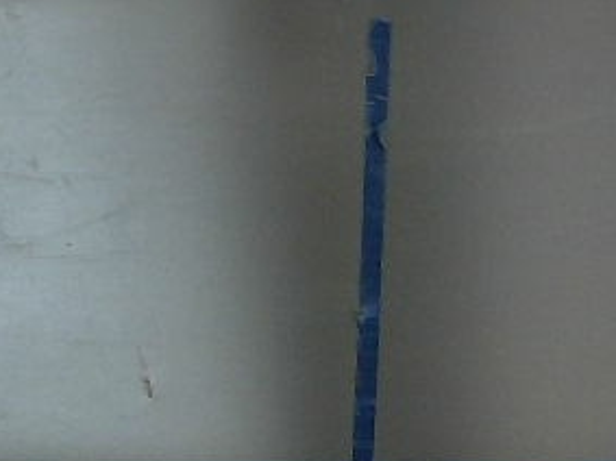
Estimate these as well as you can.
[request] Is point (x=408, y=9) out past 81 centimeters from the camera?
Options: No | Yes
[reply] No
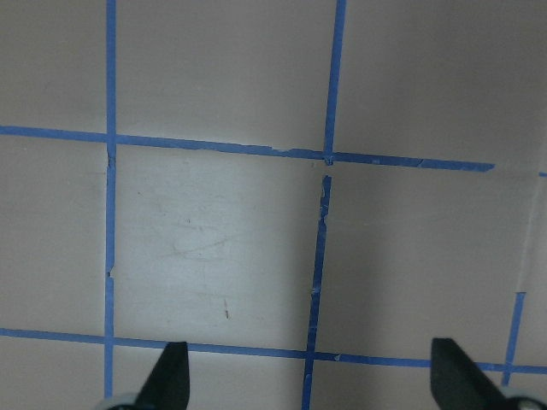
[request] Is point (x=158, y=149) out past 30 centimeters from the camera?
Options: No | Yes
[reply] Yes
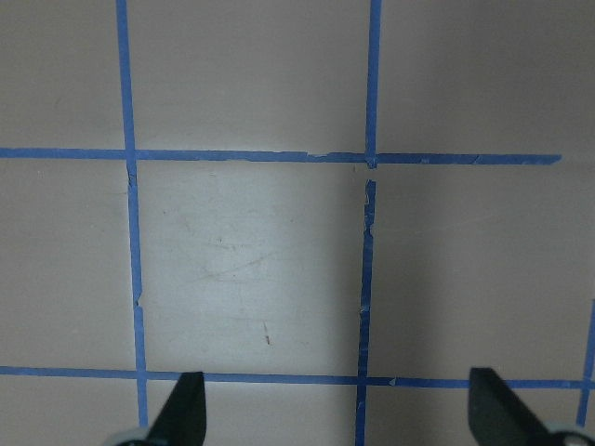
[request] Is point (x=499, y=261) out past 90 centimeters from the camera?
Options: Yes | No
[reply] No
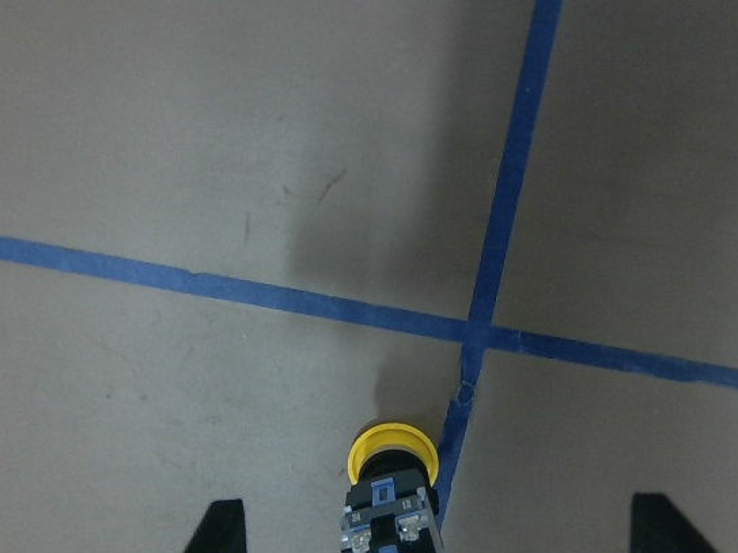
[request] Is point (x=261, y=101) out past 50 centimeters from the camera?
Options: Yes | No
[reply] No
